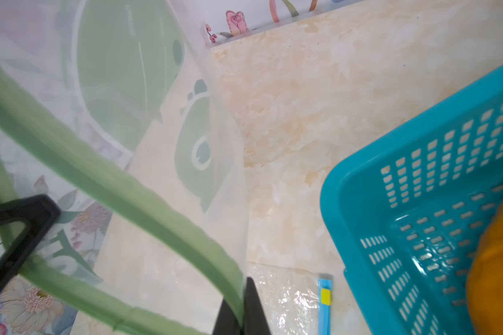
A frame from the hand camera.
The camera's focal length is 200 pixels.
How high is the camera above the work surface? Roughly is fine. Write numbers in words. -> Twenty-six centimetres.
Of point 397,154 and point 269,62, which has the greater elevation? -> Point 397,154.
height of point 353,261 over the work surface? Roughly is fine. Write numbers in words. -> Ten centimetres.
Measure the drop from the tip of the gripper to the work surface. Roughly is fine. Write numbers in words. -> Seventeen centimetres.
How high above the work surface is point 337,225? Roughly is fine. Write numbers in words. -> Ten centimetres.
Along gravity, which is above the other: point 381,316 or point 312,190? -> Point 381,316.
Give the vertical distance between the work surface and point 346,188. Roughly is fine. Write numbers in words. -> Ten centimetres.
